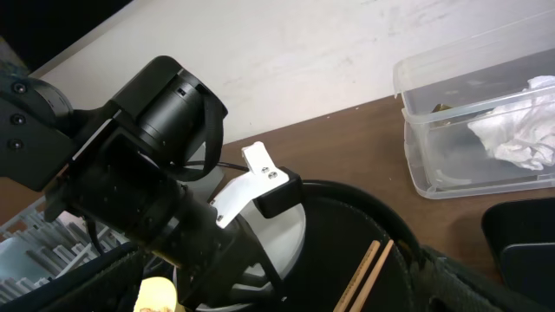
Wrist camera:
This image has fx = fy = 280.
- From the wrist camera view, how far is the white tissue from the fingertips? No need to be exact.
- 285 millimeters in a straight line.
